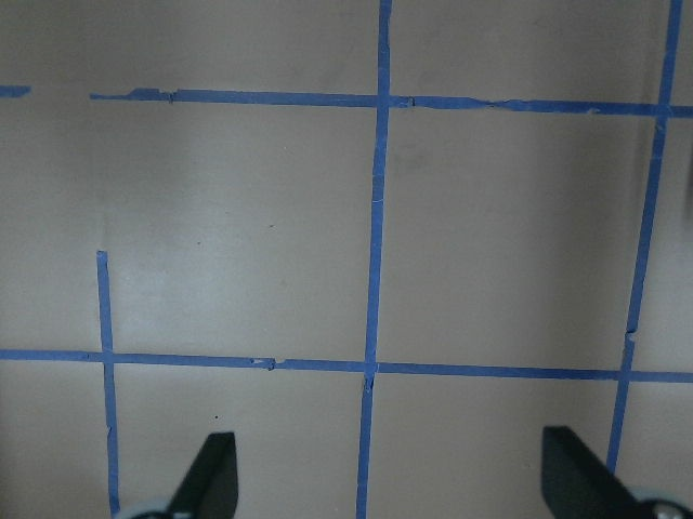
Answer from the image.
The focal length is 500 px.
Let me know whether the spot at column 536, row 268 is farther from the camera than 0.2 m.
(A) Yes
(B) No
(A)
